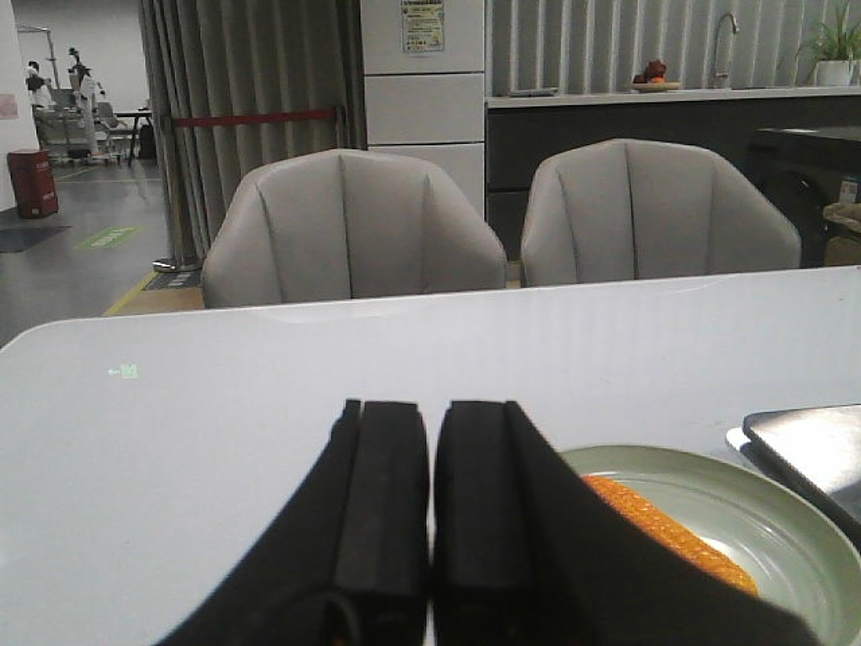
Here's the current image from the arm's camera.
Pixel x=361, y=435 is 22 centimeters above the table.
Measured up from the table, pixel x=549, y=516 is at 23 centimeters.
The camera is 28 centimeters above the table.
